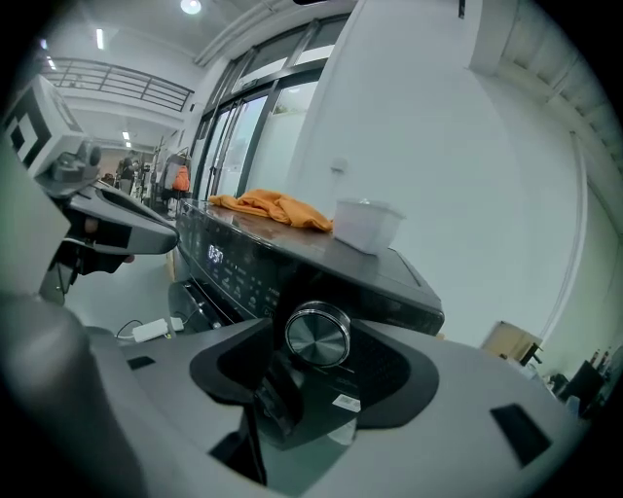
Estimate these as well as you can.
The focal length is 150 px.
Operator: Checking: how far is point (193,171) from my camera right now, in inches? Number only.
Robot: 99.0
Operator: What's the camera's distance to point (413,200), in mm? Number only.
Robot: 689
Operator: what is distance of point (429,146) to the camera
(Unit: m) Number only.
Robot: 0.594
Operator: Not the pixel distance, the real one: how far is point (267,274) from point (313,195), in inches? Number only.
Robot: 35.7
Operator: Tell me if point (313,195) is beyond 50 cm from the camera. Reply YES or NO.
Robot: YES
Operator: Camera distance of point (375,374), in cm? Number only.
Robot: 6.7
